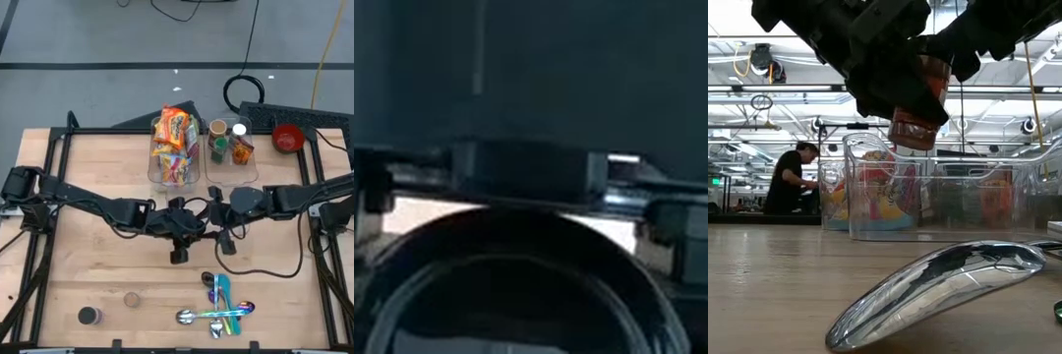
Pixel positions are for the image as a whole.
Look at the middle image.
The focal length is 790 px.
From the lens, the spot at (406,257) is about 0.09 metres away.
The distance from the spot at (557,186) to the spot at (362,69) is 0.06 metres.
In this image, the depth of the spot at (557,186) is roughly 0.13 metres.
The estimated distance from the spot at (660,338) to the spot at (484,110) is 0.04 metres.
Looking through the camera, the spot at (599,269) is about 0.10 metres away.
